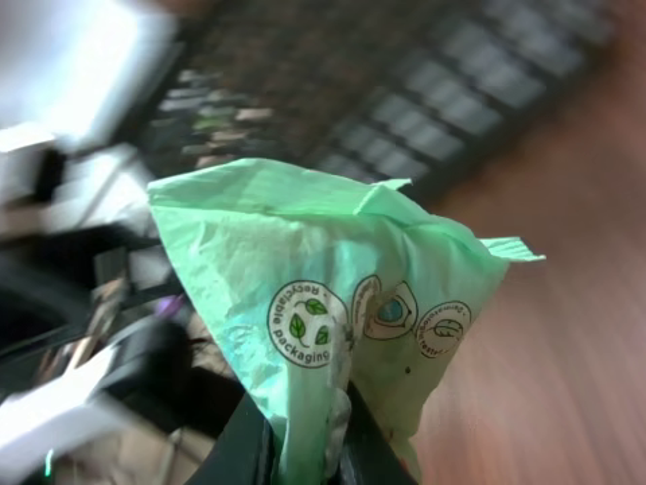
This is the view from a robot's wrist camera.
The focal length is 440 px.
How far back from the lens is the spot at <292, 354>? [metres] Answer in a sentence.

The range from the camera to the spot at <292, 354> is 0.073 metres.

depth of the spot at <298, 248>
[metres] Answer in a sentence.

The estimated depth of the spot at <298, 248> from the camera is 0.077 metres.

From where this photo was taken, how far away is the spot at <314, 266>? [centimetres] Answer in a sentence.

Seen from the camera, the spot at <314, 266> lies at a depth of 7.6 centimetres.

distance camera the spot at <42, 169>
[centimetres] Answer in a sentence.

The spot at <42, 169> is at a depth of 27.4 centimetres.

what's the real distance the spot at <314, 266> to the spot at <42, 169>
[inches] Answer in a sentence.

The distance from the spot at <314, 266> to the spot at <42, 169> is 10.7 inches.

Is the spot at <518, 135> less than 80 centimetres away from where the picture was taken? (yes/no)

Yes

